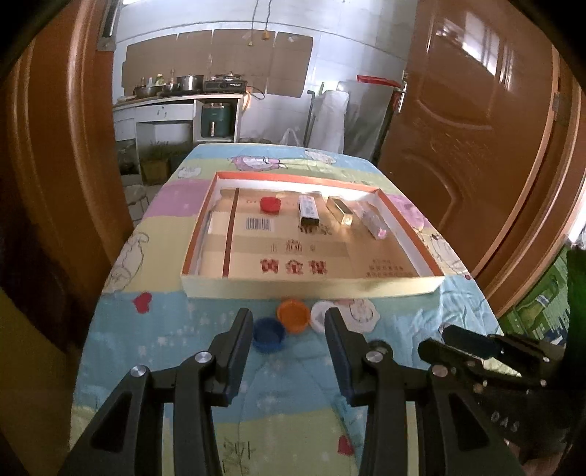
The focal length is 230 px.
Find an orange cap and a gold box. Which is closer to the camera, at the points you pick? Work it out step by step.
Orange cap: pixel (293, 316), depth: about 19.6 cm
Gold box: pixel (339, 211), depth: about 32.6 cm
Comparison: 19.6 < 32.6
Closer to the camera: orange cap
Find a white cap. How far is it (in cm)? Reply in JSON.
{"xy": [319, 316], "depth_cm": 19.9}
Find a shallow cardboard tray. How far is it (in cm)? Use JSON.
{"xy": [311, 287], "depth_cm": 20.6}
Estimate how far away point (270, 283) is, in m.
0.195
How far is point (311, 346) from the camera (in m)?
0.186
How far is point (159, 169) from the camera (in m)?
1.517
